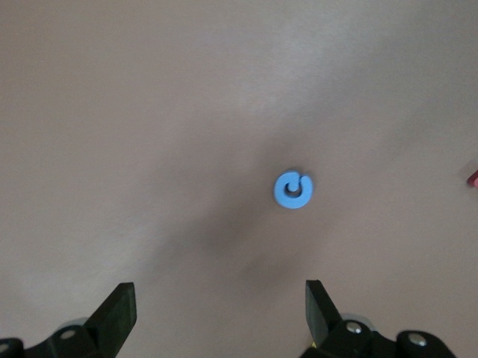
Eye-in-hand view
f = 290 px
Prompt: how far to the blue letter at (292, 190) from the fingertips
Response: The blue letter at (292, 190) lies roughly 0.111 meters from the fingertips.

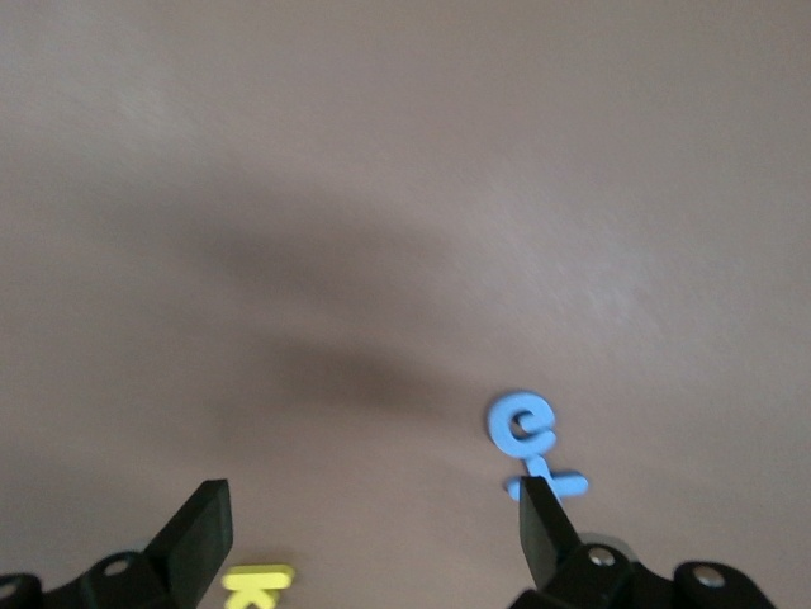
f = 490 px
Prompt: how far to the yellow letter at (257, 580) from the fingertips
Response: The yellow letter at (257, 580) lies roughly 0.143 meters from the fingertips.

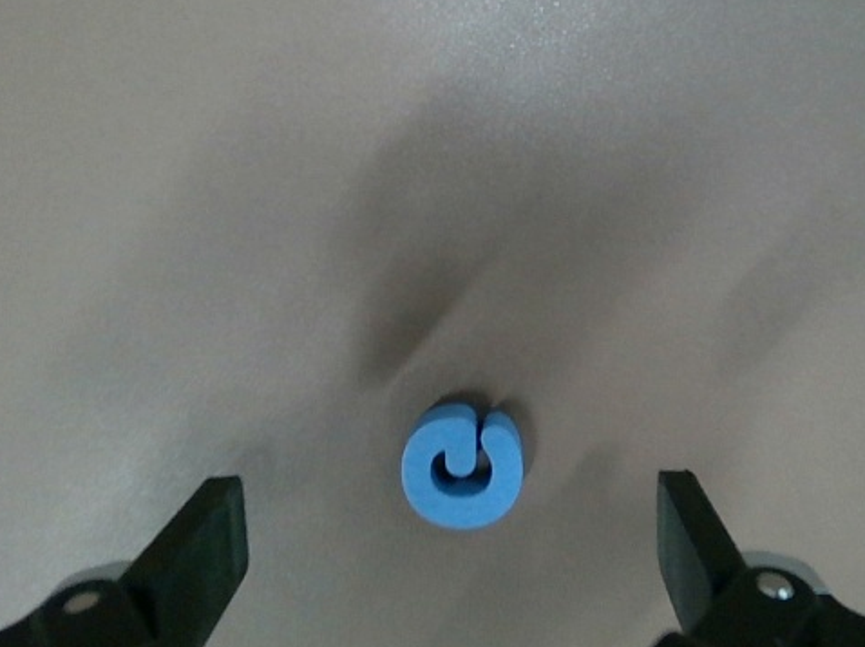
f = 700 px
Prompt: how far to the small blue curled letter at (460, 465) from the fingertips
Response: The small blue curled letter at (460, 465) lies roughly 0.018 meters from the fingertips.

